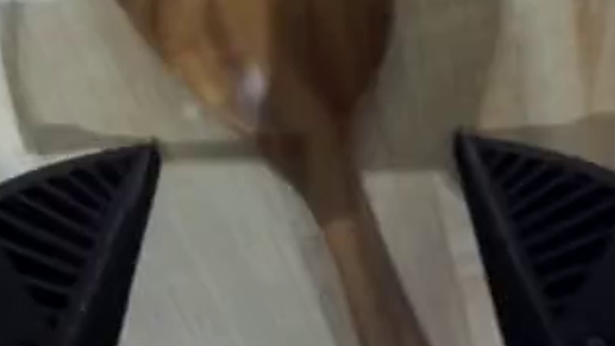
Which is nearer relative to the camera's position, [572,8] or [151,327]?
[572,8]

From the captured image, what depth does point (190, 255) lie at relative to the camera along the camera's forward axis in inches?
9.08

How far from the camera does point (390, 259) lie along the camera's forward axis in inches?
9.04

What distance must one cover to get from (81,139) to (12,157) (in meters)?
0.02

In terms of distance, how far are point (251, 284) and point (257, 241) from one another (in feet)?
0.06

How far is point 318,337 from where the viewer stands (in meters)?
0.25

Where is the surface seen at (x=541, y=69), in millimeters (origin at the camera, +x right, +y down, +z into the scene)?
(63, -28, 194)

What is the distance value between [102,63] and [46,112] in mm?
24

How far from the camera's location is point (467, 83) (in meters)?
0.20

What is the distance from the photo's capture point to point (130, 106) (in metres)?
0.20

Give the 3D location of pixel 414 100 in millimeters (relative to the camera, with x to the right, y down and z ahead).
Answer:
(30, -20, 199)

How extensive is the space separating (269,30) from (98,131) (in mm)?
65

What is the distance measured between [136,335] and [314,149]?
0.325 ft

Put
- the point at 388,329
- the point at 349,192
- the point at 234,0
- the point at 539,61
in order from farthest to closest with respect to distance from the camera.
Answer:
the point at 388,329 > the point at 349,192 > the point at 539,61 > the point at 234,0

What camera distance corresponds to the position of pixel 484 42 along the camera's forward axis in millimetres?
190

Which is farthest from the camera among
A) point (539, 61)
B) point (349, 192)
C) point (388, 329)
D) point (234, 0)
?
point (388, 329)

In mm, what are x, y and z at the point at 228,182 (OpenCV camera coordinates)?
(-24, 3, 216)

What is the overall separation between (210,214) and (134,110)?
1.62 inches

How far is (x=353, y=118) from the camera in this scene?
7.95 inches

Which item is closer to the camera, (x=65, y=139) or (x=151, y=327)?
(x=65, y=139)

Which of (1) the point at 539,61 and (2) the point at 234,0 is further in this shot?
(1) the point at 539,61

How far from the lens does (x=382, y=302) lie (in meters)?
0.24

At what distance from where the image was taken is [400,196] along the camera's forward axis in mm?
217
